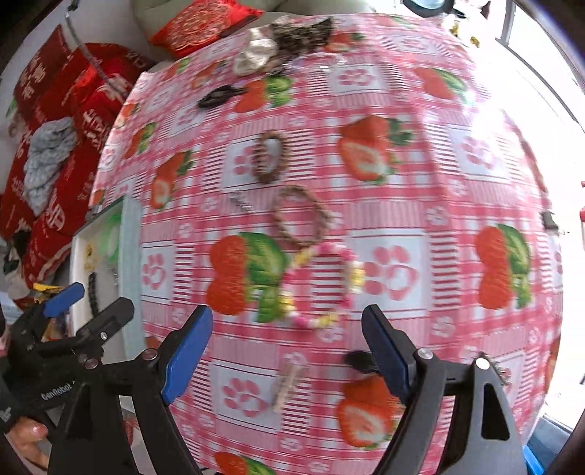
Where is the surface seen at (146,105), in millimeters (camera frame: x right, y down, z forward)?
(-326, -334, 367)

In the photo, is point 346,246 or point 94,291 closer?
point 346,246

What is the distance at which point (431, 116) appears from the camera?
181 millimetres

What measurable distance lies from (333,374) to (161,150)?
374mm

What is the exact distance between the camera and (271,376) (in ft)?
0.58

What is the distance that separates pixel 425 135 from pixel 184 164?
0.29 m

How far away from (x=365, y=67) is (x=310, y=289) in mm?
298

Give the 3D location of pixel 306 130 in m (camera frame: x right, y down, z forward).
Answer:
(0.021, -0.129, 0.220)

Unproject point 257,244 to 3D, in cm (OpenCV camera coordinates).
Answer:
(-2.7, -0.4, 20.7)

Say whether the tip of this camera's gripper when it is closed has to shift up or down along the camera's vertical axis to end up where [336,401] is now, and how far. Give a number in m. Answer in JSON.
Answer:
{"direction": "down", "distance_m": 0.093}

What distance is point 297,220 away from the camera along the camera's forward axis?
20.1cm

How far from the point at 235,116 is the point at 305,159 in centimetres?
13.1

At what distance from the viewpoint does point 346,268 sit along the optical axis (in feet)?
0.59

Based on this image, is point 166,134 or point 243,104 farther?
point 166,134

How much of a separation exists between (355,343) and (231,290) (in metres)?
0.12

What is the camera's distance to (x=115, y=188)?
0.32 meters

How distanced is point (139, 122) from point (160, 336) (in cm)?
43.4

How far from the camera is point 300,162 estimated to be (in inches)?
8.38

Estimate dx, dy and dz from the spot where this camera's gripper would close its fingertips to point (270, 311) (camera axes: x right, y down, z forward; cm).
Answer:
(-1.5, 1.8, 6.2)

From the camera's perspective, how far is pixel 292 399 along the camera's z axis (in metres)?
0.17

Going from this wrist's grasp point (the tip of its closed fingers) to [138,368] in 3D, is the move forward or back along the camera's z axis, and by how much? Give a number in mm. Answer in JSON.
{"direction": "back", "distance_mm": 67}

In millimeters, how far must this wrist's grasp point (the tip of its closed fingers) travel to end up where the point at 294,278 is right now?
62

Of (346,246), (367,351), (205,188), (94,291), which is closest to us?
(367,351)

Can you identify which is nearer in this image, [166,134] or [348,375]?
[348,375]

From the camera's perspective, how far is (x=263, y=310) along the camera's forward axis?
19.3 centimetres

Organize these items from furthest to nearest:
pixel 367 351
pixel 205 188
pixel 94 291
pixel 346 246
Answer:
pixel 94 291 → pixel 205 188 → pixel 346 246 → pixel 367 351

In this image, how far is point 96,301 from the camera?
26.2 centimetres
